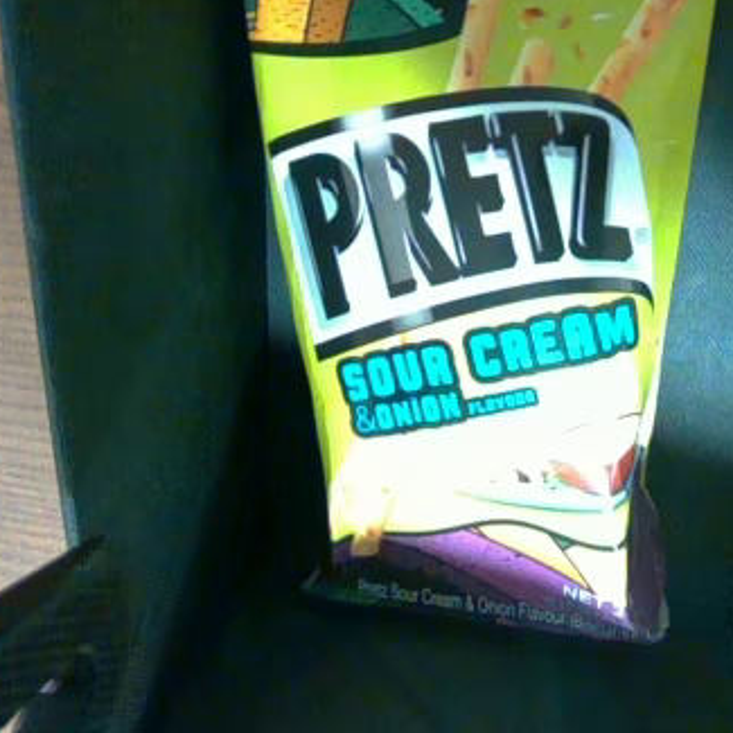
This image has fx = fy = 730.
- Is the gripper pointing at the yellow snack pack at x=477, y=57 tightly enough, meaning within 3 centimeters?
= No
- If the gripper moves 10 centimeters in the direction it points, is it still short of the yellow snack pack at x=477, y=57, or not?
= No
